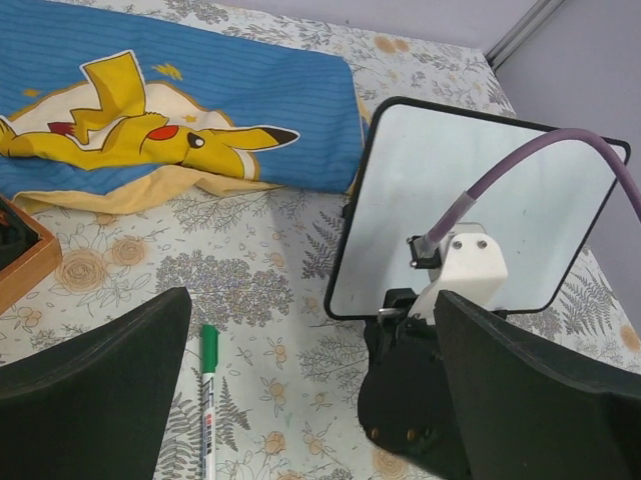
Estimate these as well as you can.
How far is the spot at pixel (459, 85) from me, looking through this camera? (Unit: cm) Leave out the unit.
75.2

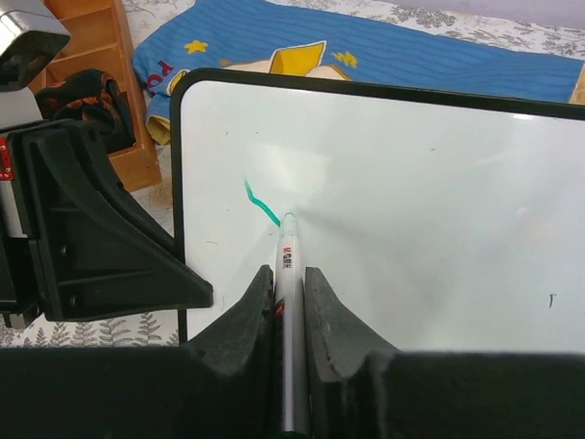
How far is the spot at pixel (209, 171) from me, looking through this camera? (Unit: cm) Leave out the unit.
21.4

